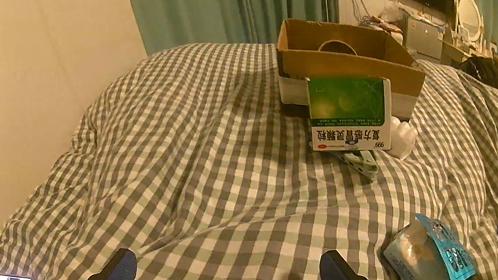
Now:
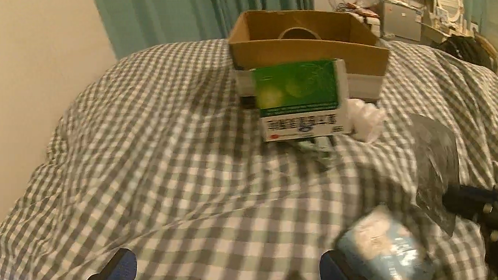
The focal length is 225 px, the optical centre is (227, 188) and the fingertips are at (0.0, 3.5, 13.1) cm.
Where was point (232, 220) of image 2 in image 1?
[293, 225]
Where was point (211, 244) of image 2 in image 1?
[273, 247]
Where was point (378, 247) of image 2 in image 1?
[419, 255]
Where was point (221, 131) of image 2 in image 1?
[265, 135]
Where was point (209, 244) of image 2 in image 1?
[271, 247]
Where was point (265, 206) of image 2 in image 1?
[320, 213]
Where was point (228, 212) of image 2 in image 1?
[284, 217]
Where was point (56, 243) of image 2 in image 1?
[90, 237]
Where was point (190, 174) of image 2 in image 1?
[235, 176]
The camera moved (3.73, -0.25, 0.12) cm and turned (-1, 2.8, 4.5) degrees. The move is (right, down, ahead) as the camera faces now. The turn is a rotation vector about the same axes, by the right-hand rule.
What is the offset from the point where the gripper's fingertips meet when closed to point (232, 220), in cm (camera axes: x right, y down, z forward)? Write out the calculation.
Same point in image 1: (293, 225)
Lens distortion: small
Without the rotation = (293, 225) rotated by (1, -2.8, -4.5) degrees = (284, 216)
Disparity in x = 284 - 232 = 52 px
Pixels from centre = 284 - 227 = 57 px
Depth = (focal length * move right - pixels from centre * move ahead) / disparity = (225 * 3.73 - 57 * 0.12) / 52 = (839.25 - 6.84) / 52 = 832.41 / 52 = 16.0 cm
Right of the camera = (x - centre x) * depth / focal length = (232 - 227) * 16.0 / 225 = 0.4 cm
Down from the camera = (y - centre y) * depth / focal length = (220 - 188) * 16.0 / 225 = 2.3 cm
Offset = (right, down, depth) - fingertips = (0.4, 2.3, 16.0) - (0.0, 3.5, 13.1) = (0.4, -1.2, 2.9) cm
Between the fingers? no
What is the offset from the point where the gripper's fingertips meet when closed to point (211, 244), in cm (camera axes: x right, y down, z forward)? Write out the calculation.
Same point in image 1: (273, 247)
Lens distortion: small
Without the rotation = (273, 247) rotated by (1, -2.8, -4.5) degrees = (266, 239)
Disparity in x = 266 - 211 = 55 px
Pixels from centre = 266 - 227 = 39 px
Depth = (focal length * move right - pixels from centre * move ahead) / disparity = (225 * 3.73 - 39 * 0.12) / 55 = (839.25 - 4.68) / 55 = 834.57 / 55 = 15.2 cm
Right of the camera = (x - centre x) * depth / focal length = (211 - 227) * 15.2 / 225 = -1.1 cm
Down from the camera = (y - centre y) * depth / focal length = (244 - 188) * 15.2 / 225 = 3.8 cm
Offset = (right, down, depth) - fingertips = (-1.1, 3.8, 15.2) - (0.0, 3.5, 13.1) = (-1.1, 0.3, 2.1) cm
Between the fingers? no
